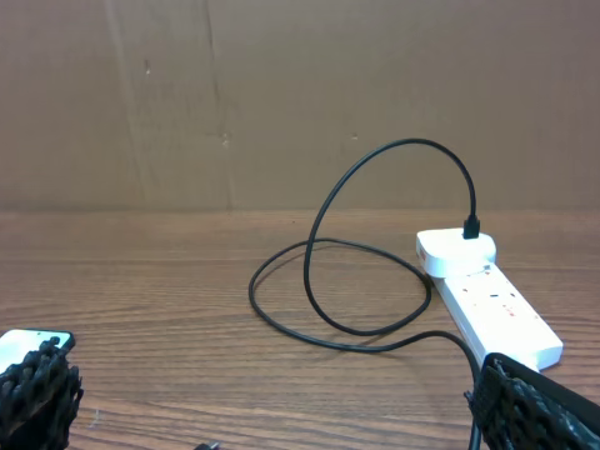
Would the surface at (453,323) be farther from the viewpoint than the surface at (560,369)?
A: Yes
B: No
A

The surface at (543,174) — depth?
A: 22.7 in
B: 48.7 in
A

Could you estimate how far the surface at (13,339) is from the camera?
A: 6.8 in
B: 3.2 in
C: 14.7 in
C

